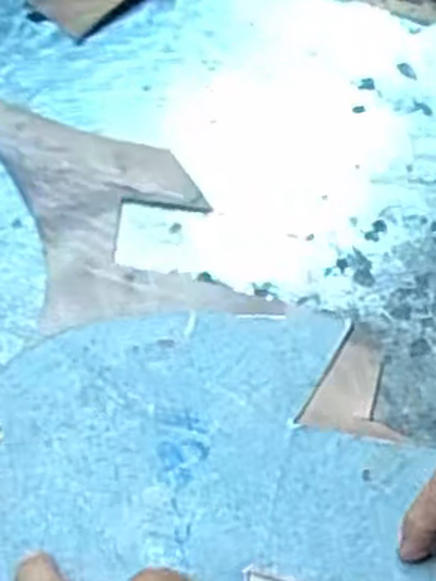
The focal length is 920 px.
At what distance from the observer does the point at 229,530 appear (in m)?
0.401

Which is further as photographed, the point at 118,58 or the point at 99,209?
the point at 118,58

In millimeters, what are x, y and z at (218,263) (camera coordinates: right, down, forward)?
(1, -14, 491)

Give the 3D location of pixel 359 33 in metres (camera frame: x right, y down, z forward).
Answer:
(0.090, -0.162, 0.586)

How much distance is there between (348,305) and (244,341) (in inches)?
2.31

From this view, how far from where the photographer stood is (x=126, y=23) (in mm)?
605

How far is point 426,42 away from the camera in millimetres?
577

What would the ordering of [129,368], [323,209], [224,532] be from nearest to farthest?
[224,532]
[129,368]
[323,209]

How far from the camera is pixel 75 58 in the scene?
0.592 m

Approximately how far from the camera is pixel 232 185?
52.1 cm

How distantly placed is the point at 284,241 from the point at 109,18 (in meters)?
0.209

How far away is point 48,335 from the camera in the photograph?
0.469 m

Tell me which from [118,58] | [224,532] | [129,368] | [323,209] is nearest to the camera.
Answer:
[224,532]

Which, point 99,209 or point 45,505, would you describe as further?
point 99,209

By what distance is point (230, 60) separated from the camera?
23.00 inches

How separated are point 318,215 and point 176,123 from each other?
10.7cm

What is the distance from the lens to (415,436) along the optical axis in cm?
42.3

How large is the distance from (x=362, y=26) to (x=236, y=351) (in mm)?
254

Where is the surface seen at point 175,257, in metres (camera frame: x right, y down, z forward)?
(-0.022, -0.017, 0.493)

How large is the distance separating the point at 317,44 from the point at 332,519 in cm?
31.6

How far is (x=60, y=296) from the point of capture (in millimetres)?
483

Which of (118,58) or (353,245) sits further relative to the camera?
(118,58)

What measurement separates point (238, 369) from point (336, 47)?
238mm
